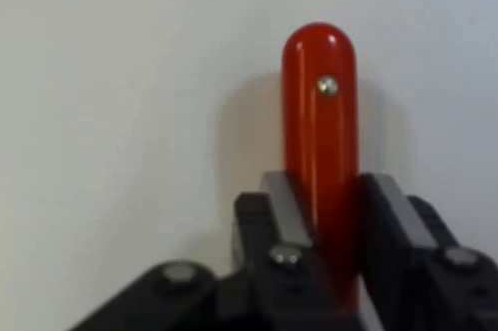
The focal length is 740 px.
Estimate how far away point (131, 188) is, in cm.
18.3
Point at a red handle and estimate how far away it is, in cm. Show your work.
Position in the image: (322, 116)
Edges: (285, 166), (357, 164)
Size in pixels = sqrt((357 - 285)^2 + (166 - 164)^2) = 72 px
True size: about 1.6 cm
Distance = focal length * true size / size in pixels = 740 * 1.6 / 72 = 16.4 cm
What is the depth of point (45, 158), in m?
0.185
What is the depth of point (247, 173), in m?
0.183
